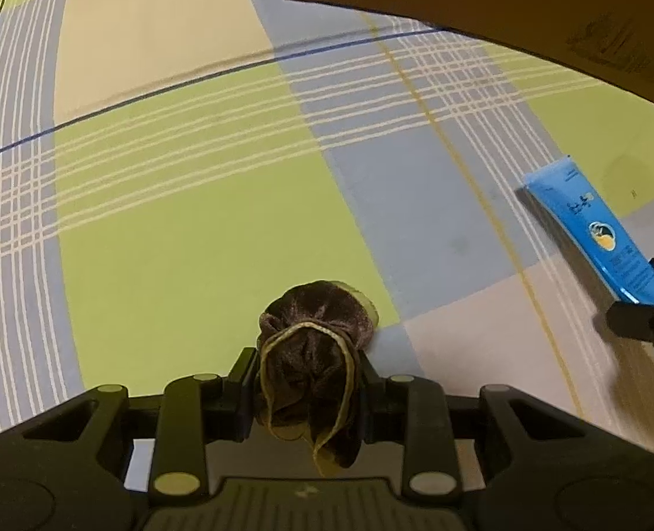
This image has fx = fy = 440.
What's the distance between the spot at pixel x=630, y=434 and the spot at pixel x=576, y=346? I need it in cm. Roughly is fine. 6cm.
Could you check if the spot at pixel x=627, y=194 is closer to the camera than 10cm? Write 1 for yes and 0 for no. 0
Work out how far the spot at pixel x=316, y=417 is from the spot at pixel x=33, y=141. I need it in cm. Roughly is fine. 23cm.
